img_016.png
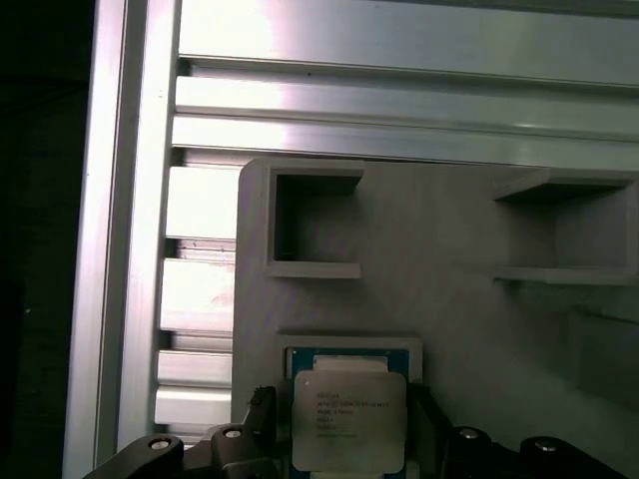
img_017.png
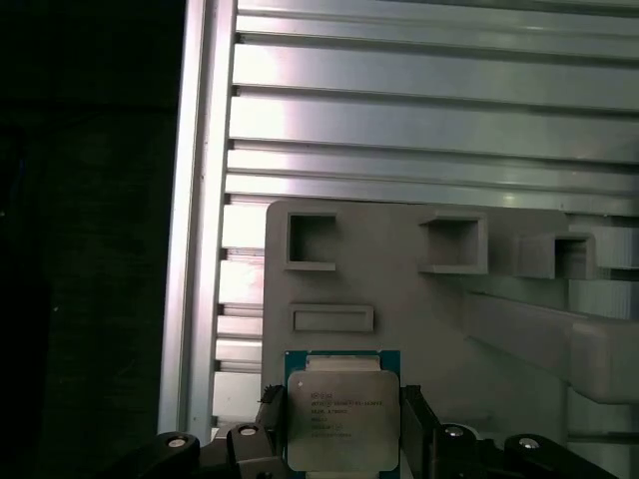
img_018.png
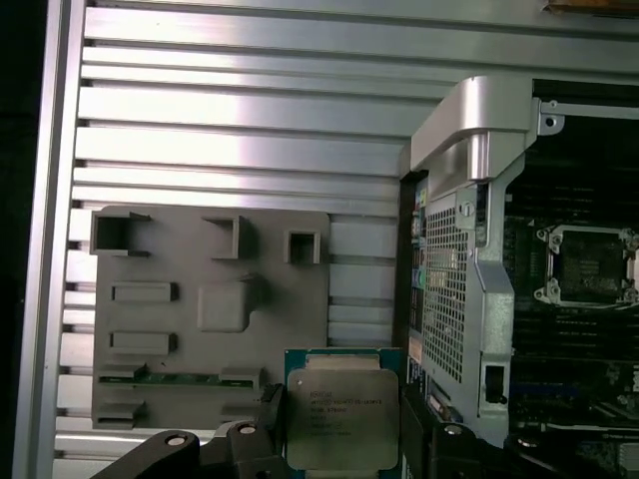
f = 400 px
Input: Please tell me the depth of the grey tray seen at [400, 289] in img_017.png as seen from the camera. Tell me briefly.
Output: The depth is 10.9 inches.
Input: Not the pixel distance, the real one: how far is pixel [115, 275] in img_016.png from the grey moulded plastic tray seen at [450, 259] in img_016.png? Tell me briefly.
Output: 5.6 inches or so.
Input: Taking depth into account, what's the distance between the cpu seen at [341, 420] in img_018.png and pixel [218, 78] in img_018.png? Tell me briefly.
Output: I'd say 13.6 inches.
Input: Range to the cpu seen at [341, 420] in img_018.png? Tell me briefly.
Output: Roughly 5.9 inches.
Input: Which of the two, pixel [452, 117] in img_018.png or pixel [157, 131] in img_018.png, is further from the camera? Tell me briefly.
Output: Pixel [157, 131] in img_018.png, I'd say.
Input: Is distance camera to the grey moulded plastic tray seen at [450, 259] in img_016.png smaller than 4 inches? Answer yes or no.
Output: No.
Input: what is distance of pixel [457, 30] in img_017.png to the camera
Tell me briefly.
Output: It's 11.5 inches away.
